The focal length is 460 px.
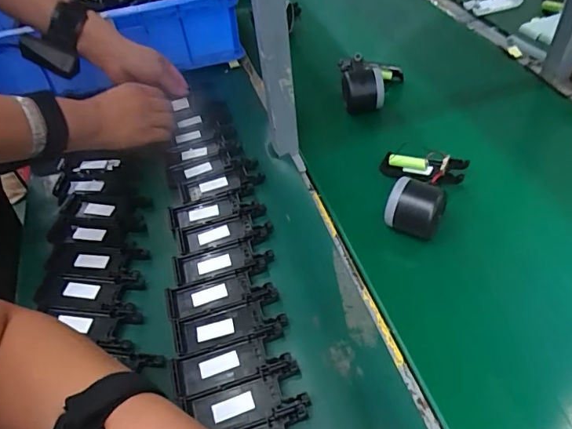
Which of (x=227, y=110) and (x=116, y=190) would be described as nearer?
(x=116, y=190)

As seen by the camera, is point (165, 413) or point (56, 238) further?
point (56, 238)

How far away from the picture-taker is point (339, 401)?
0.383m

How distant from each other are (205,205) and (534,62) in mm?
575

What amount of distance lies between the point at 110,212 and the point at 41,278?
0.110 m

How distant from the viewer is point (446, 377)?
0.780m

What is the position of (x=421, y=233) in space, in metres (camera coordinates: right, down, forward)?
(0.151, 0.021, 0.504)

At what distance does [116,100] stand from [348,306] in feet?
1.168

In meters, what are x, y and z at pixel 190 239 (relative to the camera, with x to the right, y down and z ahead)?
(-0.109, 0.029, 0.523)

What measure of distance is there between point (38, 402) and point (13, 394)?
0.059 ft

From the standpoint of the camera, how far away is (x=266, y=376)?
39.9 centimetres

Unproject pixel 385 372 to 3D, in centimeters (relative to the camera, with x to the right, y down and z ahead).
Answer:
(8.9, 14.1, 40.4)

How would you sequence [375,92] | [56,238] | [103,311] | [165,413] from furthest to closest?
1. [375,92]
2. [56,238]
3. [103,311]
4. [165,413]

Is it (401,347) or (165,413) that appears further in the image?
(401,347)

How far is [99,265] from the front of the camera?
512 millimetres

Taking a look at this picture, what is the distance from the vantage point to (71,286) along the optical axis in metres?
0.487

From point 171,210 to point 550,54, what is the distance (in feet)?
1.948

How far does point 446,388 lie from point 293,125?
524mm

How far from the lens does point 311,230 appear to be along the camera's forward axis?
521 millimetres

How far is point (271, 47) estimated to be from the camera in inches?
20.15

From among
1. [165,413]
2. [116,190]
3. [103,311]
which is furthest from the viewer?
[116,190]

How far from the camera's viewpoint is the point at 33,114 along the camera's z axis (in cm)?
46.5

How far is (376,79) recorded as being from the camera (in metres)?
0.657
